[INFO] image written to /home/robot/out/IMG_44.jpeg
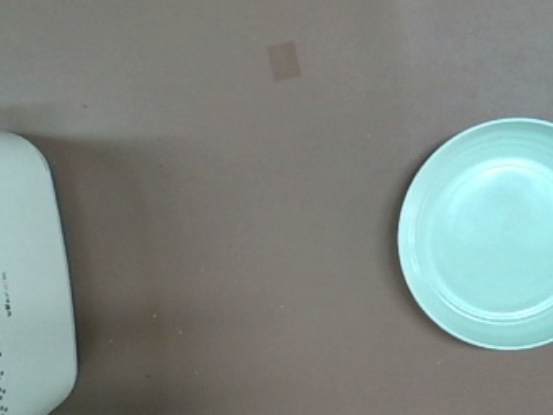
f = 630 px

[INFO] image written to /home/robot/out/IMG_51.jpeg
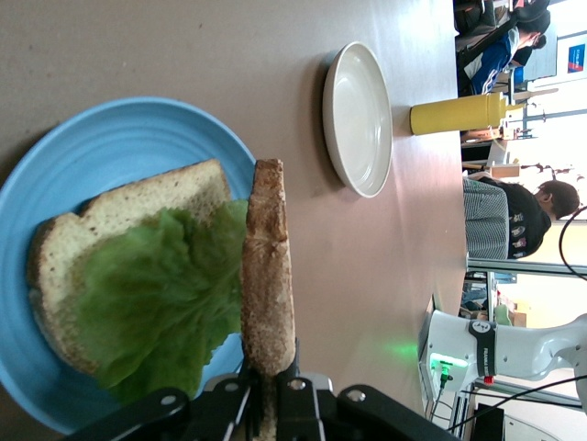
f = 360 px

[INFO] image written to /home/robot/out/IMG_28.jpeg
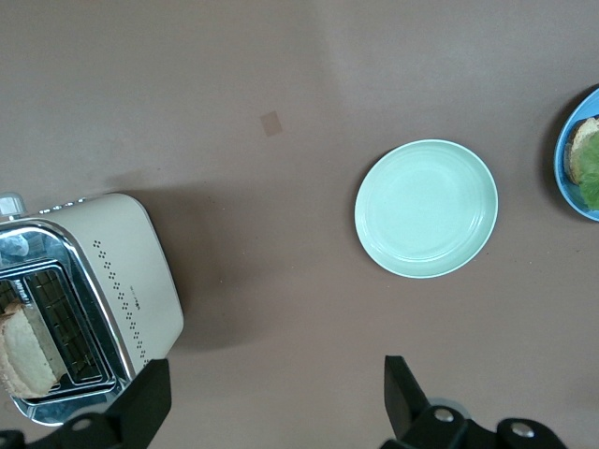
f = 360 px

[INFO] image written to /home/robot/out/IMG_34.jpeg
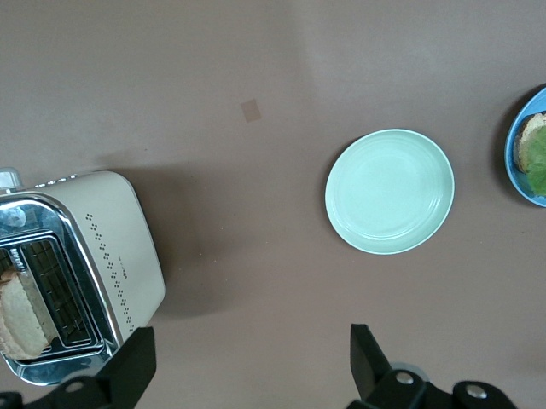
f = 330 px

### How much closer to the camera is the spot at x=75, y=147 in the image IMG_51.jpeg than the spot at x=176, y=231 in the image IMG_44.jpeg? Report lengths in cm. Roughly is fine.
38 centimeters

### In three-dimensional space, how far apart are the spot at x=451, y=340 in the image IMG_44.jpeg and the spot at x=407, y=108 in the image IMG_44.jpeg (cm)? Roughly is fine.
21 centimeters

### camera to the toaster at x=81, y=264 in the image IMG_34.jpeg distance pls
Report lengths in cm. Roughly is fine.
37 centimeters

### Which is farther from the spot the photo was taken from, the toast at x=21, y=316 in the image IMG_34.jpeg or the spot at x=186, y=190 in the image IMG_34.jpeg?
the spot at x=186, y=190 in the image IMG_34.jpeg

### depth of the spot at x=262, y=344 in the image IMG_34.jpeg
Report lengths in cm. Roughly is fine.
61 centimeters

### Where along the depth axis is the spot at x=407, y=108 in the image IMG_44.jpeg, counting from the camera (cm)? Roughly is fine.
55 centimeters

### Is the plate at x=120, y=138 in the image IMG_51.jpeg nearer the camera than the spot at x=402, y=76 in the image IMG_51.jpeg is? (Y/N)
Y

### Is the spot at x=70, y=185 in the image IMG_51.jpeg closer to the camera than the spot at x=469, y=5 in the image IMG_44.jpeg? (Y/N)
Y

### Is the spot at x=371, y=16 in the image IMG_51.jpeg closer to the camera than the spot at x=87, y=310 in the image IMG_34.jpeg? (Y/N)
N

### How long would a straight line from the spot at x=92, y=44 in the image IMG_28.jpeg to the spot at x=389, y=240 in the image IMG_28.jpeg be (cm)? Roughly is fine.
49 centimeters

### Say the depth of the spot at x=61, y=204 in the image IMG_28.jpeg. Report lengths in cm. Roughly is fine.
55 centimeters

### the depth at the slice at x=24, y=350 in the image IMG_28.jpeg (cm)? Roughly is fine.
38 centimeters

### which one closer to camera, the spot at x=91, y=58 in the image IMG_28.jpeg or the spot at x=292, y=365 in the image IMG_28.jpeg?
the spot at x=91, y=58 in the image IMG_28.jpeg

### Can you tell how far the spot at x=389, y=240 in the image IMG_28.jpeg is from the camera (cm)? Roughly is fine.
53 centimeters

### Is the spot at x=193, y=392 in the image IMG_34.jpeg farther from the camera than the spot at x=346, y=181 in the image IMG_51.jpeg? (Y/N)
Y

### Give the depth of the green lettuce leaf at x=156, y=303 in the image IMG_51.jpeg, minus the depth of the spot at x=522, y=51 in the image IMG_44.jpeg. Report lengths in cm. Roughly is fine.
-34 centimeters

